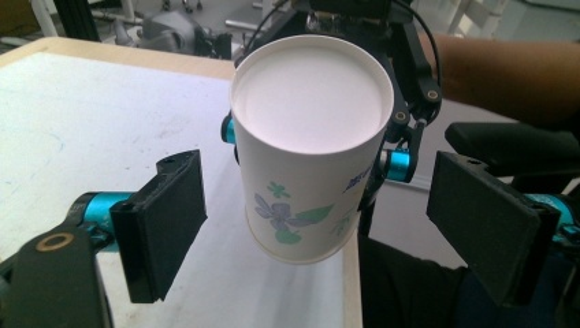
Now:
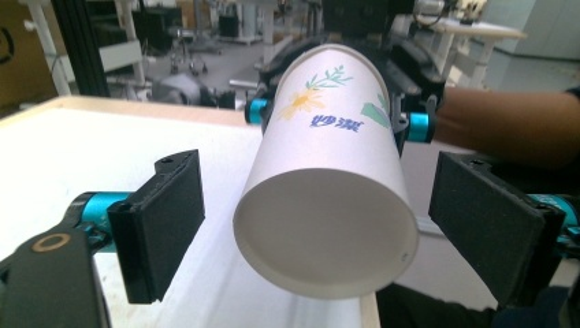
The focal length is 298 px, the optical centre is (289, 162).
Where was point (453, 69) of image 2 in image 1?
[464, 18]
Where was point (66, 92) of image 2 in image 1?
[50, 29]
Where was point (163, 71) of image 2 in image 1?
[154, 6]
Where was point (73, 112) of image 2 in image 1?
[59, 58]
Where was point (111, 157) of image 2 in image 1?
[103, 111]
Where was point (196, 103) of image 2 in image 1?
[190, 44]
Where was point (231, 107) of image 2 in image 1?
[227, 54]
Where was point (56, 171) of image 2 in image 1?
[48, 124]
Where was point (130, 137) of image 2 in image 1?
[122, 89]
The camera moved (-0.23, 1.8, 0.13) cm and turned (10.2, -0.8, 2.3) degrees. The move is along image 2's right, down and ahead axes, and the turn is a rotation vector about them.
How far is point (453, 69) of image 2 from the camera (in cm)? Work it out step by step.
Match in image 1: (464, 18)
Lens distortion: small
Without the rotation = (464, 18) rotated by (-10.2, 0.8, -2.3) degrees = (453, 72)
Shift in y = 72 - 69 = 3 px, too small to triangulate
Estimated depth ≈ 329.4 cm
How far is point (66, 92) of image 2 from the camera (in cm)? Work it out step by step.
Match in image 1: (50, 29)
Lens distortion: small
Without the rotation = (50, 29) rotated by (-10.2, 0.8, -2.3) degrees = (66, 98)
Shift in y = 98 - 92 = 6 px, too small to triangulate
Estimated depth ≈ 180.1 cm
